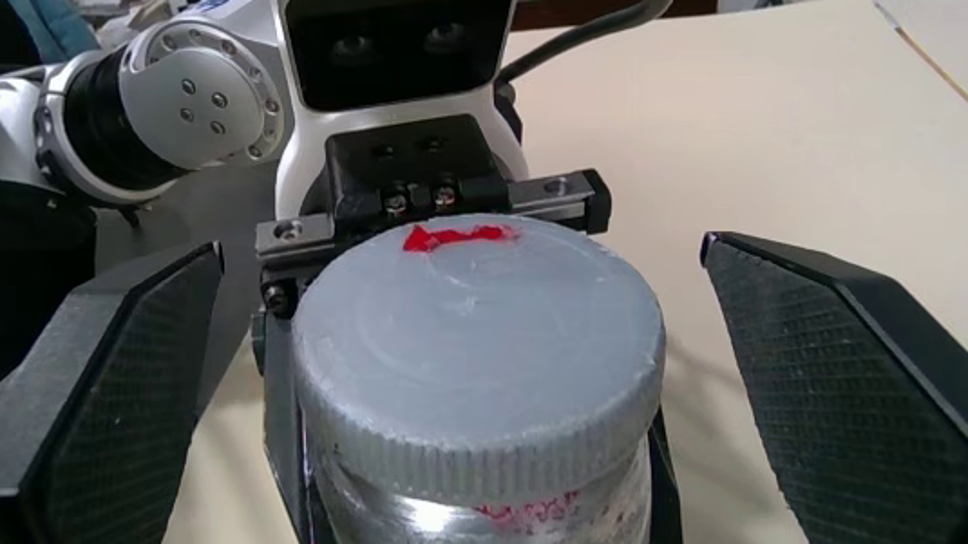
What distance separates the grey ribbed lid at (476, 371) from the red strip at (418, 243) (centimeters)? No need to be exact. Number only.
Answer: 3
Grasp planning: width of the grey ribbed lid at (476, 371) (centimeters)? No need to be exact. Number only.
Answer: 4
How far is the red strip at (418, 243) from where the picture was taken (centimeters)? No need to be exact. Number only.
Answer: 10
